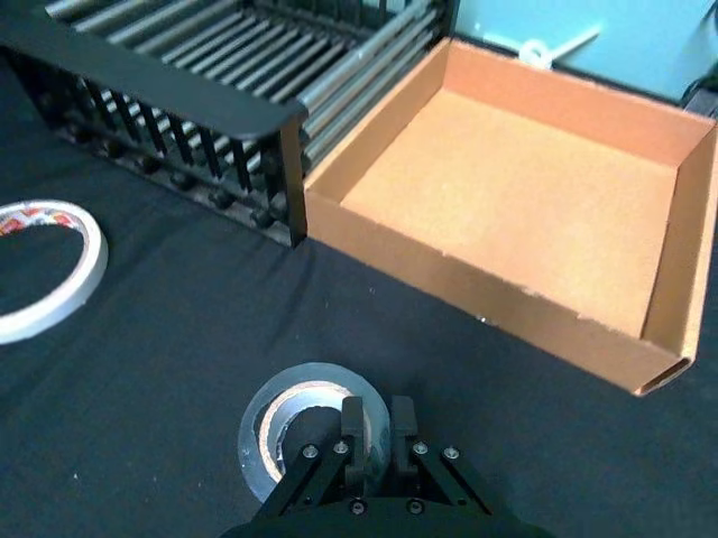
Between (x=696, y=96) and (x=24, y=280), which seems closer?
(x=24, y=280)

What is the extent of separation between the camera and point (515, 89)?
33.6cm

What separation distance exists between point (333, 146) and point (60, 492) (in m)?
0.218

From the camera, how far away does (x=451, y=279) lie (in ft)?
0.736

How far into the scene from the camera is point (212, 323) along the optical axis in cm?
23.0

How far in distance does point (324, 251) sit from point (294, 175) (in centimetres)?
5.3

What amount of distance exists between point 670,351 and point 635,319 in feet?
0.152

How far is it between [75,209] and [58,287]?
0.059m

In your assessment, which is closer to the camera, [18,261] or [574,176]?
[18,261]

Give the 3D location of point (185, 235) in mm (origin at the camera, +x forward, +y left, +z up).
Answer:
(265, 106, 24)

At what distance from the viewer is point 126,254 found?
0.255 metres

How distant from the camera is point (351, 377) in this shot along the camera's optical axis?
0.637ft

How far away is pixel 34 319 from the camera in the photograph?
0.220 metres

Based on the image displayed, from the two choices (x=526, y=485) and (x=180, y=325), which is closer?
(x=526, y=485)

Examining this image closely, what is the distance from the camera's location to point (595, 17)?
1.187ft

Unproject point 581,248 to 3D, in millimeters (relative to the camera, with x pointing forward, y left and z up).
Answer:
(267, -133, 17)

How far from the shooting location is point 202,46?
14.98 inches
